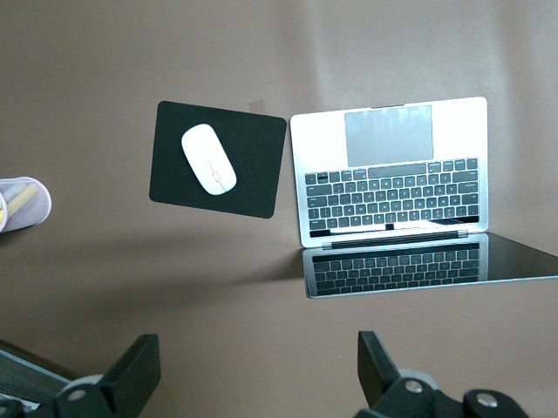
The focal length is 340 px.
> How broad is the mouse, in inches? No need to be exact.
2 in
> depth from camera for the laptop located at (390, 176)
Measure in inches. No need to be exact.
21 in
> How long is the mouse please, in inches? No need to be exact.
4 in
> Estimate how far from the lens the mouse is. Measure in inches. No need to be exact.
20 in
